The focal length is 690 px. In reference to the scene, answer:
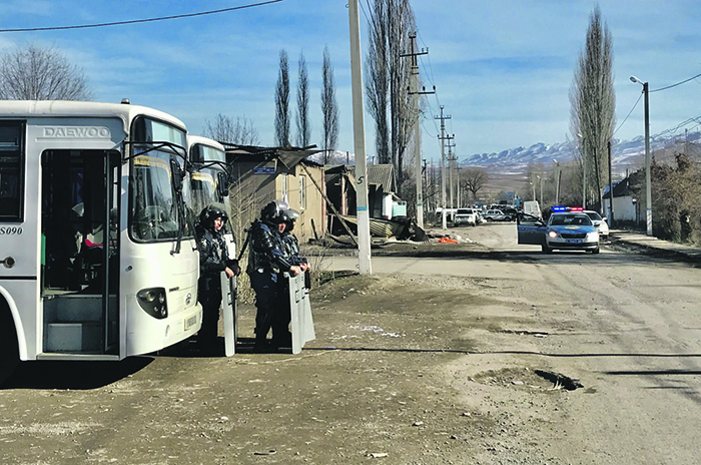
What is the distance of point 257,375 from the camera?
23.5 ft

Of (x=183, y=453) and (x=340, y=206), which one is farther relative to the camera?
(x=340, y=206)

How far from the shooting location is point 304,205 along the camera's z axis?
104ft

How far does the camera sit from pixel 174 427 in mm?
5461

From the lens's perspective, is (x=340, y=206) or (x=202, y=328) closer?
(x=202, y=328)

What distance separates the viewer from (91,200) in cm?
718

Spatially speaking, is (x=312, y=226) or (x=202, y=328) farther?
(x=312, y=226)

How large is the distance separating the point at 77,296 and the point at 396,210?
54.7 metres

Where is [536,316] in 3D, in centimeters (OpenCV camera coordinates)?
(301, 136, 1112)

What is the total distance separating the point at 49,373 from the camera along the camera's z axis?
24.0ft

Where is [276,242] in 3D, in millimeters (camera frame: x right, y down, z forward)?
(-870, 112, 8102)

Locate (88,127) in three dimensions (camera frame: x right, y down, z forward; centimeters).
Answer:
(-243, -97, 636)

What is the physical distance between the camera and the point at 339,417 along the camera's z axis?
5.70 meters

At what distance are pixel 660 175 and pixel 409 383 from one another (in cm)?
3947

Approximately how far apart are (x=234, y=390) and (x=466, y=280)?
34.3 ft

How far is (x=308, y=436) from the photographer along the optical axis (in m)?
5.22

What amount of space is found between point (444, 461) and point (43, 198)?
4391mm

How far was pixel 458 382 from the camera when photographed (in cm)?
686

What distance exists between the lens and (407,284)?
48.9ft

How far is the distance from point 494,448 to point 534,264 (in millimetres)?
16378

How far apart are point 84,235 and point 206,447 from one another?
307cm

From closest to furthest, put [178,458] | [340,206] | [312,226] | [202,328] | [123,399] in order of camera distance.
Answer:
[178,458], [123,399], [202,328], [312,226], [340,206]

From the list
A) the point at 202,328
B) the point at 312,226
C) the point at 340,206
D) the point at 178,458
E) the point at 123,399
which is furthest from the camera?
the point at 340,206
